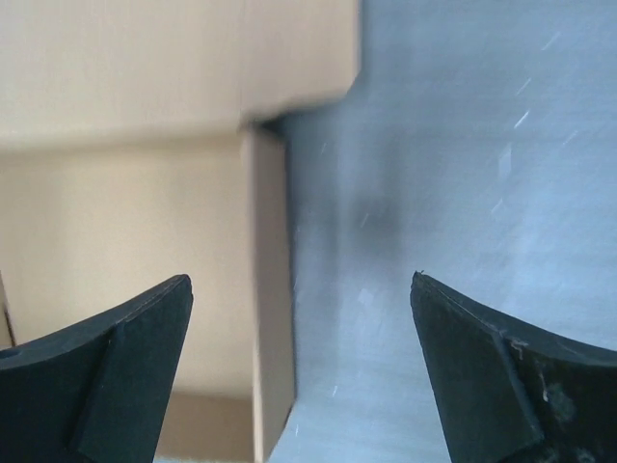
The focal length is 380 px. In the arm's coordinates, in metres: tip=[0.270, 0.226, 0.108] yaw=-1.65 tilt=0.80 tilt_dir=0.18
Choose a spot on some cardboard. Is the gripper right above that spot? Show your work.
Cardboard: pixel (97, 226)
Going straight down, the gripper lands at: (338, 247)
Offset right in the picture: about -0.185 m
Offset up in the picture: about 0.009 m
Picture right, in the arm's axes = (cos(yaw), sin(yaw)) = (cos(-1.65), sin(-1.65)) = (-0.079, -0.997)
Picture up, in the arm's axes = (-sin(yaw), cos(yaw)) = (0.997, -0.079)
Move = offset right * picture right + offset up * picture up = -0.185 * (-0.079, -0.997) + 0.009 * (0.997, -0.079) = (0.024, 0.184) m
New position = tip + move = (0.270, 0.226) + (0.024, 0.184) = (0.294, 0.410) m
Distance to move = sqrt(0.024^2 + 0.184^2) = 0.186 m
Lined up (within 0.02 m)? 0.186 >= 0.02, so no
